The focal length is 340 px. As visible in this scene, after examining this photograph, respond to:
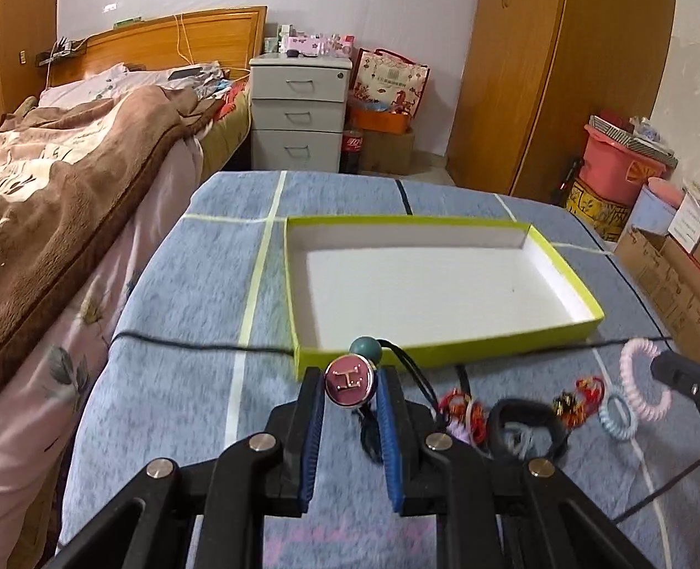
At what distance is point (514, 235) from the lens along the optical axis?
35.9cm

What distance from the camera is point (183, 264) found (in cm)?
28.0

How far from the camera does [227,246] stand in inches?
12.06

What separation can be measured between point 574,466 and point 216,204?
0.423 metres

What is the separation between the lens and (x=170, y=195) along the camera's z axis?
0.615 metres

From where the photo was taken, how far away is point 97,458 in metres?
0.144

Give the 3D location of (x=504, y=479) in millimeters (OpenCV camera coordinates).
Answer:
(35, 44, 62)

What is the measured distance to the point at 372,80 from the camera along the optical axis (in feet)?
4.625

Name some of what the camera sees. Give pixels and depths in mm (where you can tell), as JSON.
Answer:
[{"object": "round maroon pendant", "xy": [350, 382], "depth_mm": 123}, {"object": "teal bead", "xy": [365, 348], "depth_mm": 134}, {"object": "black hair band", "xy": [525, 428]}, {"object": "blue checked cloth", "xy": [188, 306], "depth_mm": 246}, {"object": "light blue spiral tie", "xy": [619, 414]}, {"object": "brown blanket", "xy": [22, 218]}]

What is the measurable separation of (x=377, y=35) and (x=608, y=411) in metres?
1.807

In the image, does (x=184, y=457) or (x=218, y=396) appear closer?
(x=184, y=457)

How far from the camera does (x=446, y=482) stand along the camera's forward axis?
62 mm

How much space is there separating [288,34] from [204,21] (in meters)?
0.439

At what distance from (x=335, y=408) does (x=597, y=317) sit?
25.4 centimetres

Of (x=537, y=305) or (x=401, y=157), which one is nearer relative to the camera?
(x=537, y=305)

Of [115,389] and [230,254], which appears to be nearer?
[115,389]

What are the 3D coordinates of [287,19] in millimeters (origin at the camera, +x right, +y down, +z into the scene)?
(-311, -1336, 1307)

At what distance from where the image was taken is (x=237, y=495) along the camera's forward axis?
0.178ft
